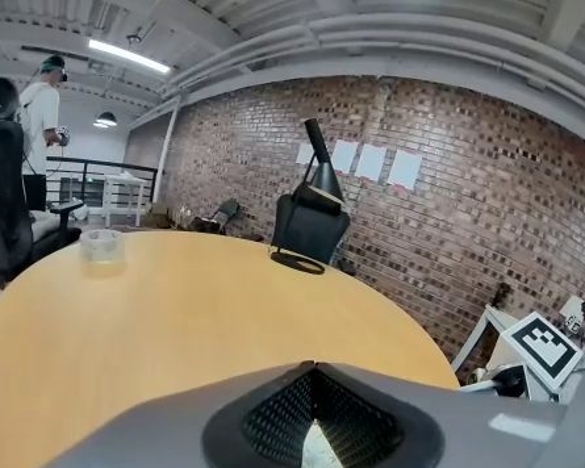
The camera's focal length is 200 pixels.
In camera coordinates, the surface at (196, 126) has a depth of 3.4 m.
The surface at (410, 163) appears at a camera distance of 1.4 m.
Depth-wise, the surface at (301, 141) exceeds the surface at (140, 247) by 1.6 m.
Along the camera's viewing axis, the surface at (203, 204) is 3.1 m out.
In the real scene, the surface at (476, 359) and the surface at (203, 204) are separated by 3.8 m, point to point.
